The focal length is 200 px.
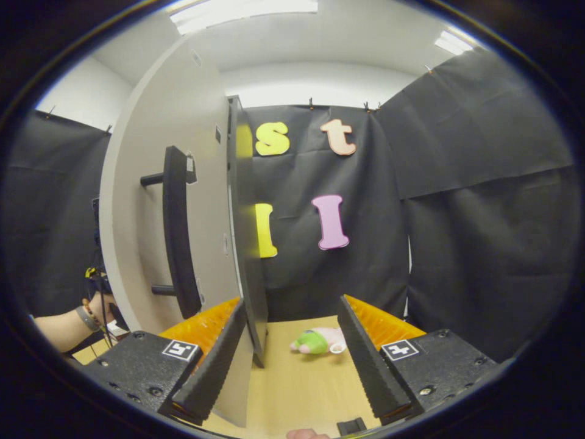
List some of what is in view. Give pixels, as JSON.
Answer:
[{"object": "wooden table", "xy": [301, 390]}, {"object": "cabinet door", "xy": [161, 183]}]

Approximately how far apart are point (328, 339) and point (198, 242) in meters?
0.57

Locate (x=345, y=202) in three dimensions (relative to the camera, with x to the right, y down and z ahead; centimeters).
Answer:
(27.9, -10.4, 99.2)

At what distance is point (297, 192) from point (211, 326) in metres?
0.96

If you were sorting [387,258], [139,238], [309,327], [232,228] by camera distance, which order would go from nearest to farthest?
[139,238], [232,228], [309,327], [387,258]

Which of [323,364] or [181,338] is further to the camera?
[323,364]

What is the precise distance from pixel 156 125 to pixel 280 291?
0.99m

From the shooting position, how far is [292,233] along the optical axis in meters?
0.99

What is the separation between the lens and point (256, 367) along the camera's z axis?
478 mm

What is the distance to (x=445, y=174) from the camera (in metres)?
0.65

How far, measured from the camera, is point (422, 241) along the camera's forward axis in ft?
2.78

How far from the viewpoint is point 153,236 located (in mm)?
130

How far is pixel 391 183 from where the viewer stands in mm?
987

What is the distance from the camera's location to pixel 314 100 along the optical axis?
3.540 ft

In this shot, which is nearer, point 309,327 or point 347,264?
point 309,327

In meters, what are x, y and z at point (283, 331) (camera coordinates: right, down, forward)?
(-0.042, 0.572, 0.748)

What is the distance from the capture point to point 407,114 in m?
0.77

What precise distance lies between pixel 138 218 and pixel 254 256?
1.752 feet
